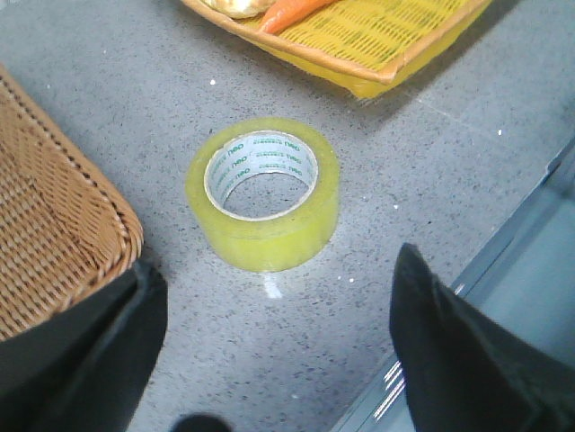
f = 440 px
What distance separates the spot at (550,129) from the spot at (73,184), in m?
About 0.379 metres, straight-line.
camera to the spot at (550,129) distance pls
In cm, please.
About 36.9 centimetres from the camera.
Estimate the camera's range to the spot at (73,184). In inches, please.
I'd estimate 12.6 inches.
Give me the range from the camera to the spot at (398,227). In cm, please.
Roughly 33.1 centimetres from the viewpoint.
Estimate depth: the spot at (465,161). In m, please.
0.359 metres, roughly.
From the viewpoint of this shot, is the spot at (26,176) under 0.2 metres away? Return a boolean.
false
